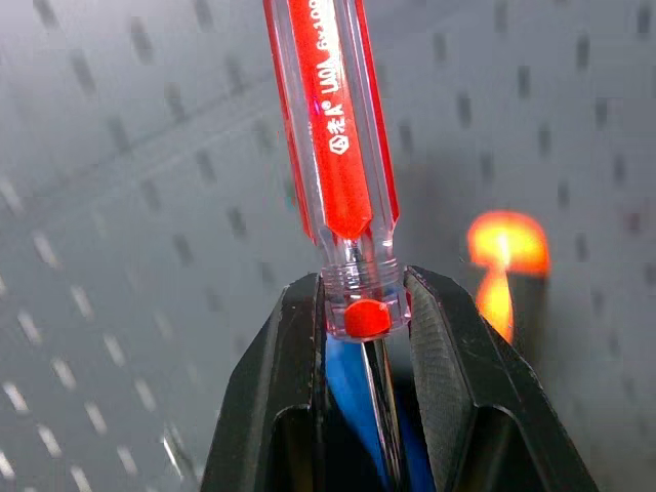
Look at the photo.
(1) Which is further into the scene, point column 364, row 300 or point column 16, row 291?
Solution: Point column 16, row 291 lies farther out.
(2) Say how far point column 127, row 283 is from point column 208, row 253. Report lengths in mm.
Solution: That's roughly 41 millimetres.
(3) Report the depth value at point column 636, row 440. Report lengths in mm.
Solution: It's about 226 millimetres away.
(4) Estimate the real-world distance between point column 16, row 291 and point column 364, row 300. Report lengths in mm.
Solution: About 182 millimetres.
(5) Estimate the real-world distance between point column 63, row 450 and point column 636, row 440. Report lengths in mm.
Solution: I'd say 314 millimetres.
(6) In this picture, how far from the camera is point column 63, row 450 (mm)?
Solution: It's roughly 206 millimetres from the lens.
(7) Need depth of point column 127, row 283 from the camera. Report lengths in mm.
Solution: Somewhere near 189 millimetres.
